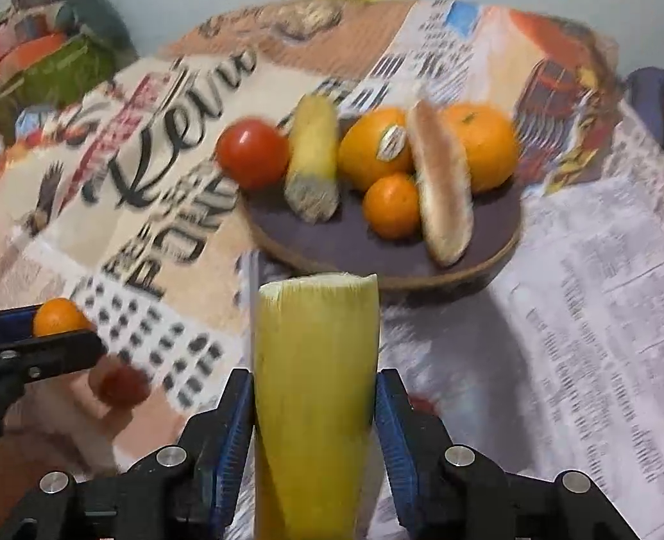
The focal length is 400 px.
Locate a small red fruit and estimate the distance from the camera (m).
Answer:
(124, 384), 0.184 m

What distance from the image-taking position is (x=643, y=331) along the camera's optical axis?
18.0cm

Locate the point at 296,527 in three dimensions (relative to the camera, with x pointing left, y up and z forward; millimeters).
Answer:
(10, -79, 103)

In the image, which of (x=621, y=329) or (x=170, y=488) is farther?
(x=621, y=329)

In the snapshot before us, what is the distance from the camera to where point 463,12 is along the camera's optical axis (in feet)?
1.518

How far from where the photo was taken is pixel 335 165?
25.1 centimetres

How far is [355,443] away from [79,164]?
38.2cm

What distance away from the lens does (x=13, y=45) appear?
927 millimetres

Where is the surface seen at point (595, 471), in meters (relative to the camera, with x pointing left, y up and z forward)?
(-0.126, -0.093, 0.139)

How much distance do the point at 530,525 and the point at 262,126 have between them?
0.779 feet

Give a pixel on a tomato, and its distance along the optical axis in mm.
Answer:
[252, 153], 229 mm

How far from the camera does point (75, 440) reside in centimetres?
16.1

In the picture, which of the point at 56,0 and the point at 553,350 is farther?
the point at 56,0

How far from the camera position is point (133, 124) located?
1.256ft

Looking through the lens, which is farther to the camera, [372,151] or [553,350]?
[372,151]

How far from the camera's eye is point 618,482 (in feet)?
0.430

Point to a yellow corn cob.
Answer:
(316, 406)

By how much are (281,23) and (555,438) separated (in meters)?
0.562

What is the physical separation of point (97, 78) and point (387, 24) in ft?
4.444

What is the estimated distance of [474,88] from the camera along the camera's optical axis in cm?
36.2

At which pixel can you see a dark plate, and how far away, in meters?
[489, 239], 0.224 meters
